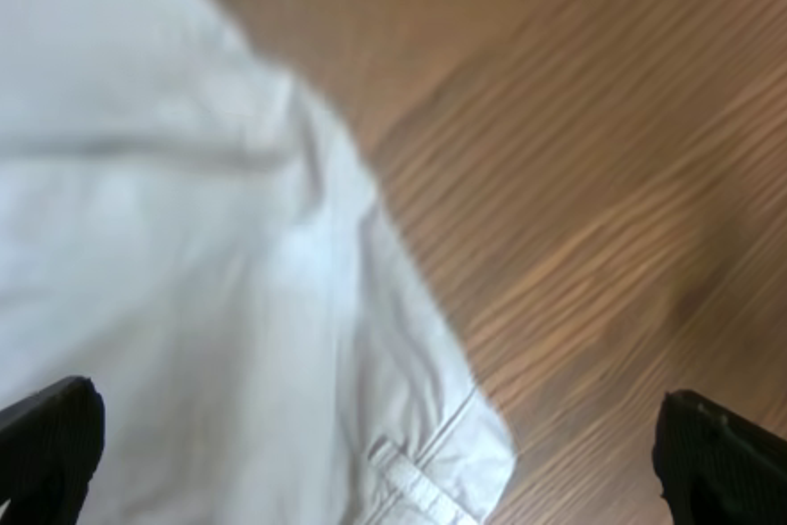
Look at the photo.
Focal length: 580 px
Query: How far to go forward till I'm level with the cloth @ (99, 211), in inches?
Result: The cloth @ (99, 211): 6.6 in.
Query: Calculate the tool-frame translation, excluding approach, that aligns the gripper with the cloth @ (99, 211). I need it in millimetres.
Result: The gripper should go 132 mm to the left and 48 mm down.
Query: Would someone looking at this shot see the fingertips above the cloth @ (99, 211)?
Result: No.
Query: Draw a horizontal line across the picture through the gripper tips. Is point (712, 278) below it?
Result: No.
